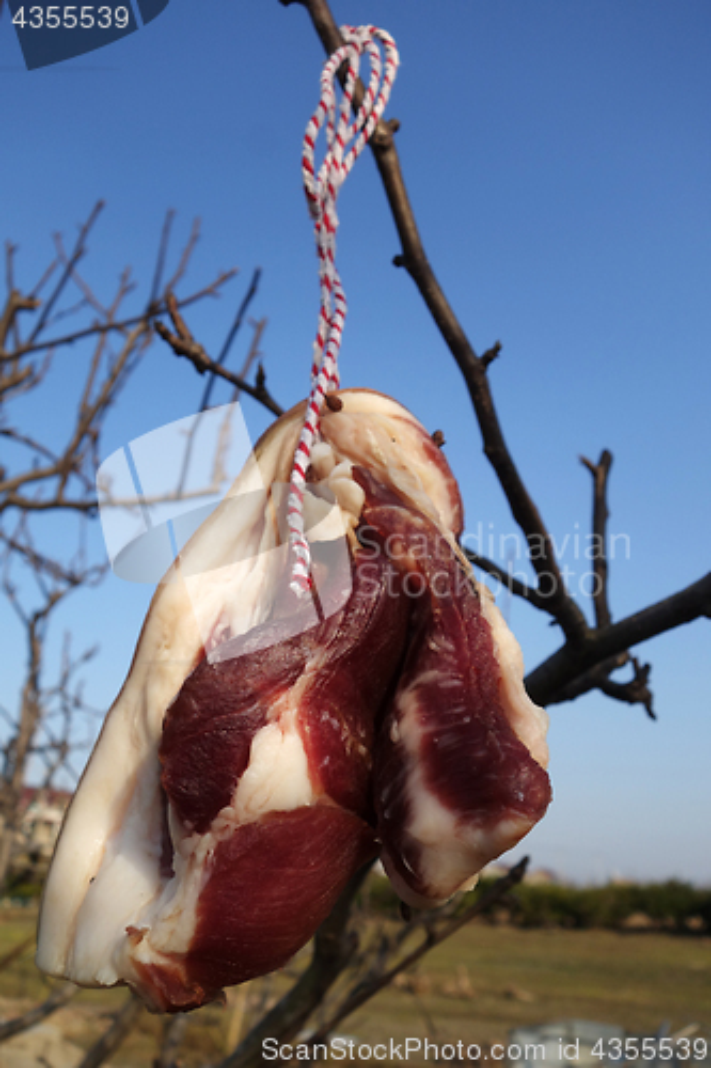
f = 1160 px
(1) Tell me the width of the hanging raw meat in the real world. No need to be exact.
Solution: 16cm
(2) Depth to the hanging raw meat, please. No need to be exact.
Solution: 43cm
